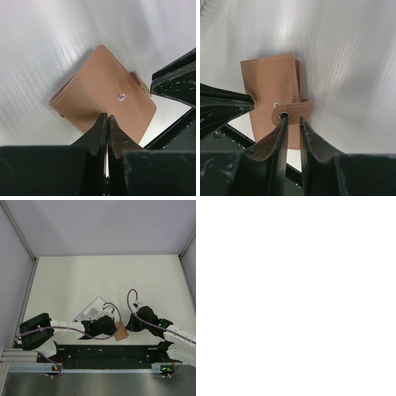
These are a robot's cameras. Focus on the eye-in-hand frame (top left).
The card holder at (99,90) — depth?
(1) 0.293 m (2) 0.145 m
2
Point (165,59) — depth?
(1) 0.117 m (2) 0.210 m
2
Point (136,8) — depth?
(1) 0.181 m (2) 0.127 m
1
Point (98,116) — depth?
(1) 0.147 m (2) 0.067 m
1
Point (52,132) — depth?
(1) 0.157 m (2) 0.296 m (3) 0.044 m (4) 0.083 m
1
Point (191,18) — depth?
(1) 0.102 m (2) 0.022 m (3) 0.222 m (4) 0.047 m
3
